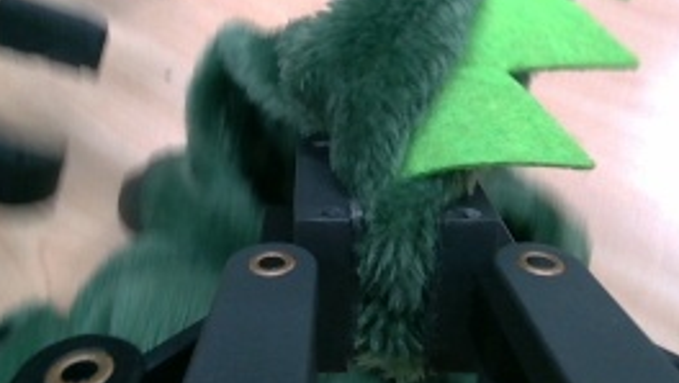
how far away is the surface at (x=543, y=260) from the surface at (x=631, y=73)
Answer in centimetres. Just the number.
22.4
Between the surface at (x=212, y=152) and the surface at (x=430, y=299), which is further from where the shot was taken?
surface at (x=212, y=152)
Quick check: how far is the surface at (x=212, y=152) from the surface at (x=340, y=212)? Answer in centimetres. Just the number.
7.4
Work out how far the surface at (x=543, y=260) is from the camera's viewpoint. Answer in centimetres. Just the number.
7.5
